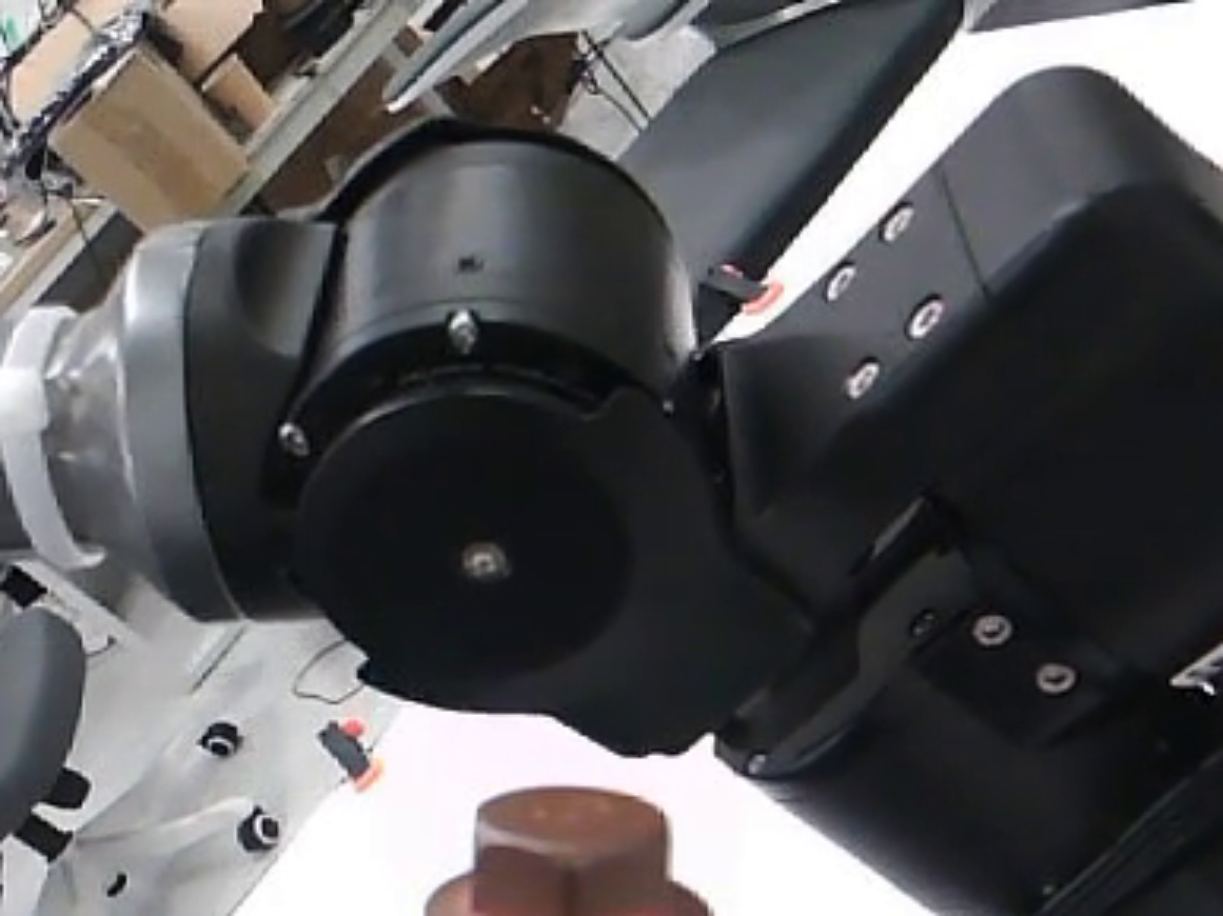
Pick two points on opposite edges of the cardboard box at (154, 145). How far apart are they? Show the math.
Actual span ≈ 16.2 cm
Edge pixels: (107, 193), (201, 99)
Span in pixels = sqrt((201 - 107)^2 + (193 - 99)^2) = 133 px
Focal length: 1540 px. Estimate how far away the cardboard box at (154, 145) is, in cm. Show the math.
Distance from the camera = focal length * actual span / span in pixels = 1540 * 16.2 / 133 = 187.6 cm
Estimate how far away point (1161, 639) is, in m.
0.184
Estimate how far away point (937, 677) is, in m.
0.197
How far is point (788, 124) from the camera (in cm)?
146.2
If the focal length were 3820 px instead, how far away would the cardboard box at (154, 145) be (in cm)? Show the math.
Distance from the camera = focal length * actual span / span in pixels = 3820 * 16.2 / 133 = 465.3 cm
